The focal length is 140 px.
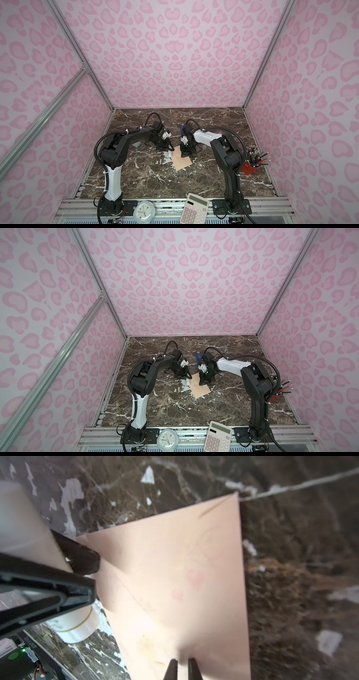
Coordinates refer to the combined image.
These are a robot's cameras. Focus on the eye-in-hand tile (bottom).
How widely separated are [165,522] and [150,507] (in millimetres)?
11

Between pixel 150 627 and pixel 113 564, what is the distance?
48 mm

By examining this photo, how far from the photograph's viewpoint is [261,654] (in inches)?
2.70

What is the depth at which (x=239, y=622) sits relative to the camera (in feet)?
0.220

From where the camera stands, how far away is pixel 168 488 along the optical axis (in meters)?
0.062

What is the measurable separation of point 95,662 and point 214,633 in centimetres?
19.0

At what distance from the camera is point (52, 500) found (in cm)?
10.4

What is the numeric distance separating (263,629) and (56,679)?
0.437 m

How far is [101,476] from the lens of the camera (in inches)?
3.00

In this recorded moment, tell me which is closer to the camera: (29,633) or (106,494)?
(106,494)

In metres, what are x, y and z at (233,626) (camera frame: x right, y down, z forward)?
(0.026, 0.027, 0.069)

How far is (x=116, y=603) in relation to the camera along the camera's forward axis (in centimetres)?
11.1

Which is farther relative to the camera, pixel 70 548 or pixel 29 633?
pixel 29 633

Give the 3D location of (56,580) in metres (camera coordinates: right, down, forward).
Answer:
(-0.055, 0.005, 0.066)

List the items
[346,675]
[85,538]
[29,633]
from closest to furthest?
1. [346,675]
2. [85,538]
3. [29,633]

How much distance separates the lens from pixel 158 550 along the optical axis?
7.4 cm

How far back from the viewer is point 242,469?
48 millimetres

